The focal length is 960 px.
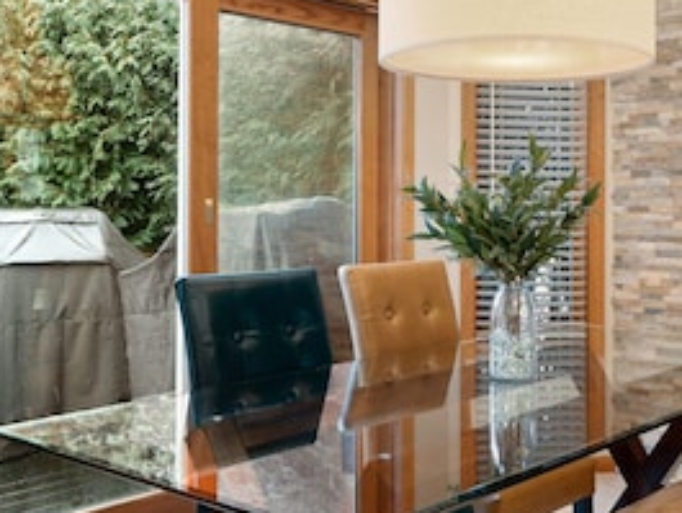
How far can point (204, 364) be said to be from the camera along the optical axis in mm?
2443

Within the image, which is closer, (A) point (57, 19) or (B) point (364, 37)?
(A) point (57, 19)

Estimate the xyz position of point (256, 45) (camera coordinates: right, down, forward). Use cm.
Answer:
(-30, -77, 352)

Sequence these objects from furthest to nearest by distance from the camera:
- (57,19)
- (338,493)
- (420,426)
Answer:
(57,19)
(420,426)
(338,493)

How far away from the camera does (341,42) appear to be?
3.83 metres

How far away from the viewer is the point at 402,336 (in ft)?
9.29

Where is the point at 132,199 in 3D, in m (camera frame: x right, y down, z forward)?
(-0.66, -0.19, 3.21)

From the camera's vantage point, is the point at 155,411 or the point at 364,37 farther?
the point at 364,37

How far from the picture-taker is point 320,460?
5.52 ft

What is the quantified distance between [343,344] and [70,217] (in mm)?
1208

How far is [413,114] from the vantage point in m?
3.96

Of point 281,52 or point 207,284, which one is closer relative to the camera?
point 207,284

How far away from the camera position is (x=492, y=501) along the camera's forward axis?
2.55 metres

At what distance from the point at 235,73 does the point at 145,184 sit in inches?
21.1

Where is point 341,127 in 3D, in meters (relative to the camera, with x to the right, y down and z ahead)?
(0.01, -0.52, 3.87)

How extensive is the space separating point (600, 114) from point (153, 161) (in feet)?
6.51

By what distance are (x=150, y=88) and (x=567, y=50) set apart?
1530 mm

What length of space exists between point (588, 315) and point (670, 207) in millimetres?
610

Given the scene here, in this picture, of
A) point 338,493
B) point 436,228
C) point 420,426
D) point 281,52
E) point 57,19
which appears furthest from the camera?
point 281,52

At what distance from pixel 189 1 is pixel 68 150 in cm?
64

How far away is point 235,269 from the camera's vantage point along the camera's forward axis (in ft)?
11.4

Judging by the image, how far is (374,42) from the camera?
3873 millimetres

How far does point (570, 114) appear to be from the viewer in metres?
4.17
